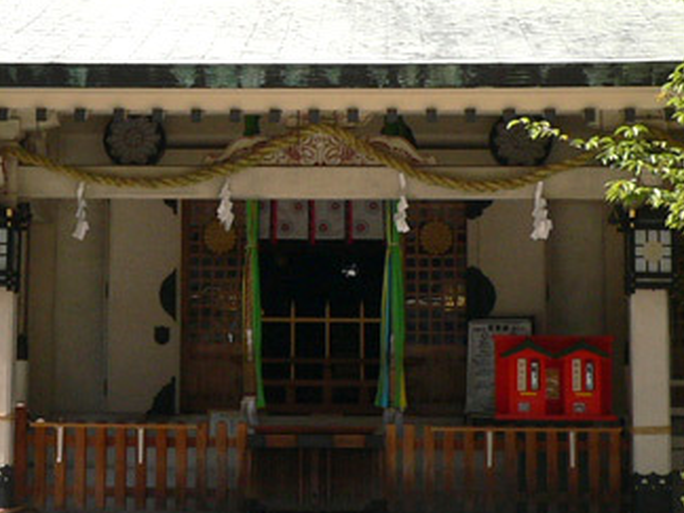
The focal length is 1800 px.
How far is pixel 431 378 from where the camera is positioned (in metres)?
16.6

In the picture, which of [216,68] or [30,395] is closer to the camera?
[216,68]

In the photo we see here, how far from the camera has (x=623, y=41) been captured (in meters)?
14.3

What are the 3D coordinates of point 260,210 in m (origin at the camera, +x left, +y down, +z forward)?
(0.72, -0.41, 15.82)

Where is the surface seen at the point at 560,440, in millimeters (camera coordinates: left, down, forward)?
(-1740, 1469, 14562)

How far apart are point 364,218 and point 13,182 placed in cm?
324

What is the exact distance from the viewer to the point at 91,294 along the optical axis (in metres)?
16.6

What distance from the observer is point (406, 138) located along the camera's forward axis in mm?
14686

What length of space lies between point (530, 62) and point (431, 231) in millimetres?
3489

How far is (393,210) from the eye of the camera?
15271 millimetres

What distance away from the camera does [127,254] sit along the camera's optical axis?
16.5 meters

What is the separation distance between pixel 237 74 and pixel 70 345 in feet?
13.7

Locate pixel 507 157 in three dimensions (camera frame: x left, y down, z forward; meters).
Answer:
(-1.40, -0.84, 15.43)

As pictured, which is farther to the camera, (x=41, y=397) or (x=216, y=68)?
(x=41, y=397)

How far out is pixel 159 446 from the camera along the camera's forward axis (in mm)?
14286

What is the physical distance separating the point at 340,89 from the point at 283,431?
3.18 meters

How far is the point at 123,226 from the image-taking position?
16553 millimetres

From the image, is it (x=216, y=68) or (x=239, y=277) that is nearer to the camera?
(x=216, y=68)

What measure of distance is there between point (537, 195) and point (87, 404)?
4.79m

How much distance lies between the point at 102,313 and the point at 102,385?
66 centimetres

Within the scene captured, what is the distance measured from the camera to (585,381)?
15.0m
